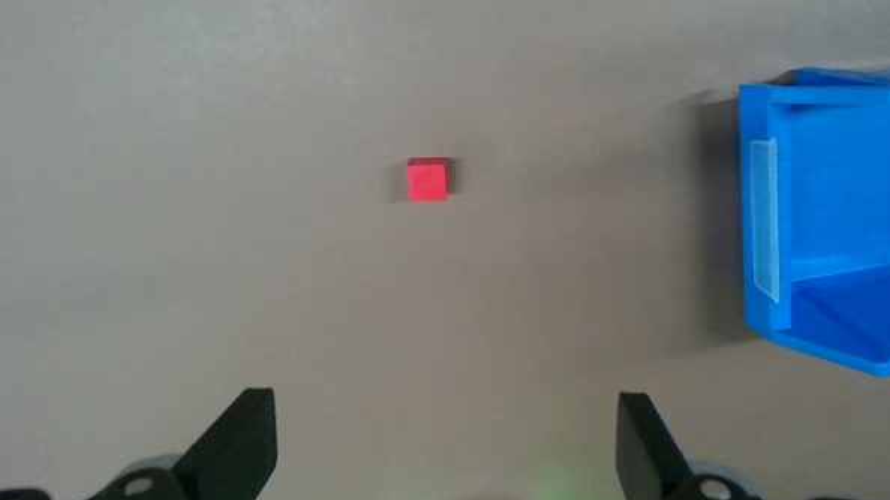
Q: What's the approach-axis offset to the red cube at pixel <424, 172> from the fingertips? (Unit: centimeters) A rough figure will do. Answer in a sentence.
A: Along the tool axis, the red cube at pixel <424, 172> sits beyond the tool tip by 37 centimeters.
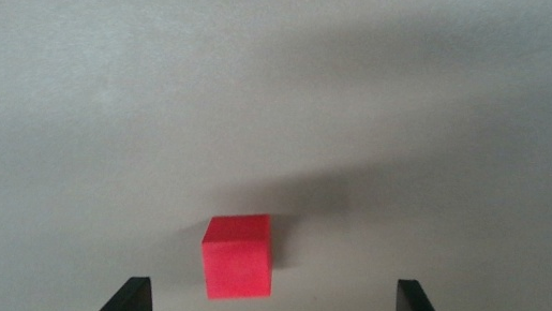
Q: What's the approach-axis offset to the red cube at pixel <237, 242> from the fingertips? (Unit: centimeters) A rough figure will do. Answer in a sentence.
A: Along the tool axis, the red cube at pixel <237, 242> sits beyond the tool tip by 4 centimeters.
